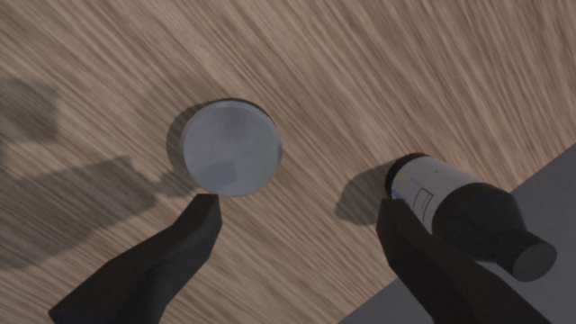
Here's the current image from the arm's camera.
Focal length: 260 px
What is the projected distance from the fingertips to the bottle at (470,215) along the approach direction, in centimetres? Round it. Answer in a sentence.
The remaining forward travel before the fingers are even with the bottle at (470,215) is 7 cm.

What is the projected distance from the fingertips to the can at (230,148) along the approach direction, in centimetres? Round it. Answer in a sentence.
The remaining forward travel before the fingers are even with the can at (230,148) is 10 cm.

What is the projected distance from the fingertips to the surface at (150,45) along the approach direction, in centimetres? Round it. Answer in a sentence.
The remaining forward travel before the fingers are even with the surface at (150,45) is 14 cm.

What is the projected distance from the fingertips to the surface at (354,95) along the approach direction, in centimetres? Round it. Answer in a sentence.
The remaining forward travel before the fingers are even with the surface at (354,95) is 16 cm.

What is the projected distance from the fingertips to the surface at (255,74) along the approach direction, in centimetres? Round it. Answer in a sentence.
The remaining forward travel before the fingers are even with the surface at (255,74) is 15 cm.

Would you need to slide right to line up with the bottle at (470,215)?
Yep.

